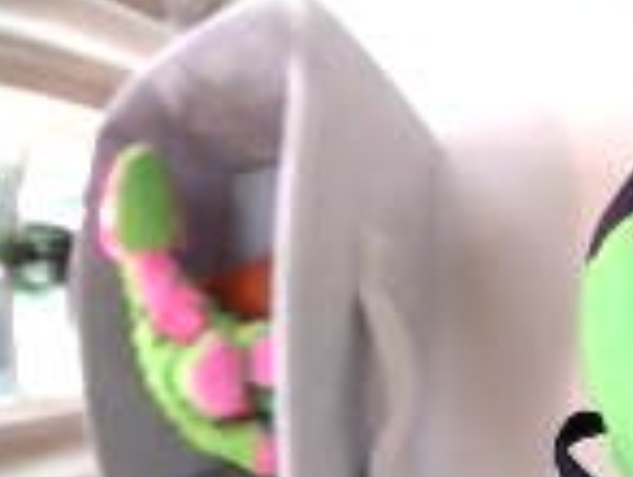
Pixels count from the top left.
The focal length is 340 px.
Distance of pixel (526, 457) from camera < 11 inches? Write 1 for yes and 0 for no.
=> 1
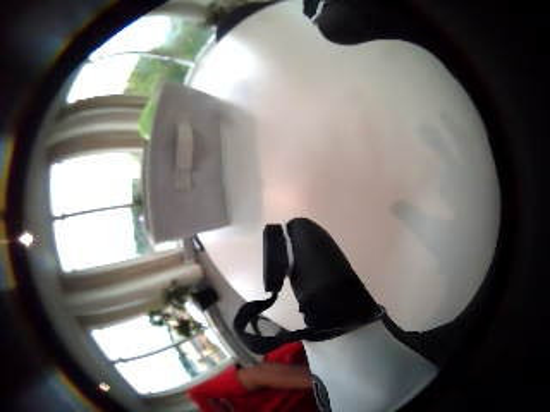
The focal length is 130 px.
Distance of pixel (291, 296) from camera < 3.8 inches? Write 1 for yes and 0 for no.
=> 0
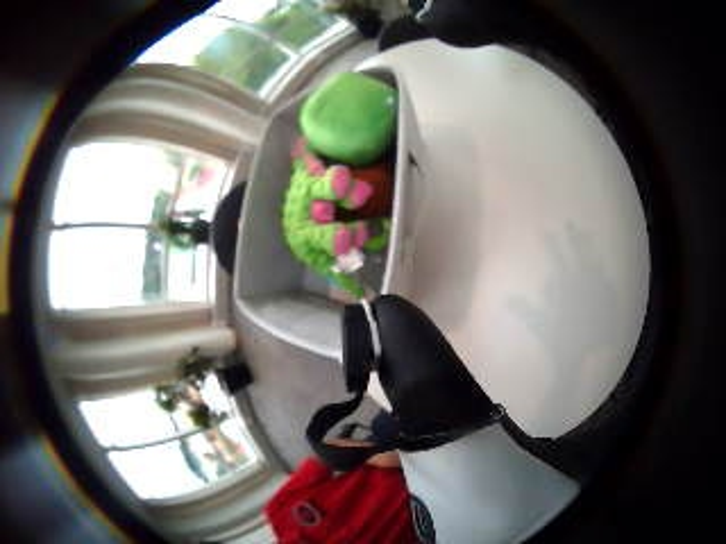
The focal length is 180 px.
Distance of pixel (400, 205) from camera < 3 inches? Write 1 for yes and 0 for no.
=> 0
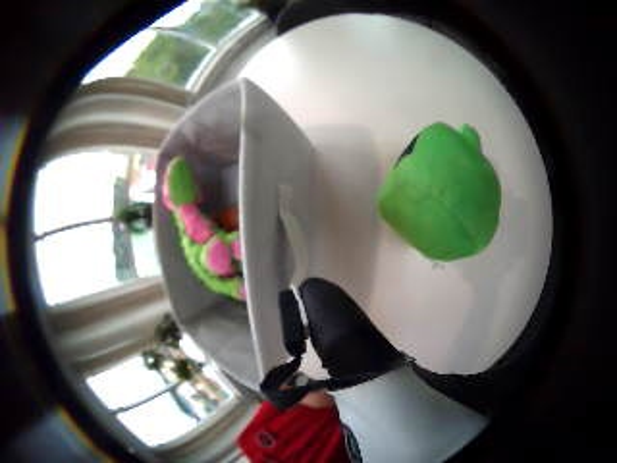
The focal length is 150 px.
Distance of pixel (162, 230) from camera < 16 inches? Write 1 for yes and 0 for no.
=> 1
